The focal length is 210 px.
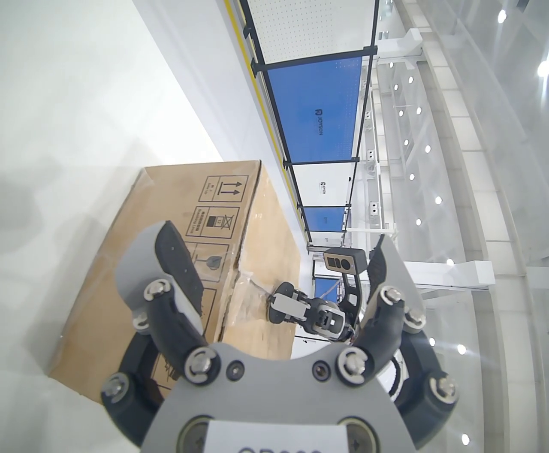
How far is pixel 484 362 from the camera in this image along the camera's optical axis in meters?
3.89

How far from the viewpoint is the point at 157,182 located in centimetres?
22.5

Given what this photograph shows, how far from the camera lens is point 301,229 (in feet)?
15.00

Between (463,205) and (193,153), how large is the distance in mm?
6485

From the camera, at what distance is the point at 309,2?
1.42m

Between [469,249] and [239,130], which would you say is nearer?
[239,130]

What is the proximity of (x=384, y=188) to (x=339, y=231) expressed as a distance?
284.7 centimetres

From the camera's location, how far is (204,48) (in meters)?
1.23

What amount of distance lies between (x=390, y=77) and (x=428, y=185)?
13.153ft

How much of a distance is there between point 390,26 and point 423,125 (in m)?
2.89

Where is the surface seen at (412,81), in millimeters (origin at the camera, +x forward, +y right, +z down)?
(5879, 4068, -4419)

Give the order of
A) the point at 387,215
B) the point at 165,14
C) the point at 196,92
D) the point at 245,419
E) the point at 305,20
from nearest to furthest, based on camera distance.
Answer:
the point at 245,419, the point at 165,14, the point at 196,92, the point at 305,20, the point at 387,215

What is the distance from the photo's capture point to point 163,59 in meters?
0.28

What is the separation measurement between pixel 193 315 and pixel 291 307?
20.8 centimetres

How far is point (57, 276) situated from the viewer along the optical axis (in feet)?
0.58

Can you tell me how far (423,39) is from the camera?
500.6 centimetres

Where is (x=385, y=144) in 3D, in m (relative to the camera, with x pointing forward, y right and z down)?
(6.476, 3.449, -2.639)

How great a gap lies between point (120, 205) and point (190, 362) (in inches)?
9.75

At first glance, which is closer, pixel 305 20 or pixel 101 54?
pixel 101 54

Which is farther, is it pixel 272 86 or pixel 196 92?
pixel 272 86

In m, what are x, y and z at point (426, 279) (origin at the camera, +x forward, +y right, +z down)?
(5.016, 3.721, 1.316)

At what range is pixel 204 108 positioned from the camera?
4.216 ft

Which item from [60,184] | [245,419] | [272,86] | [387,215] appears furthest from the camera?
[387,215]
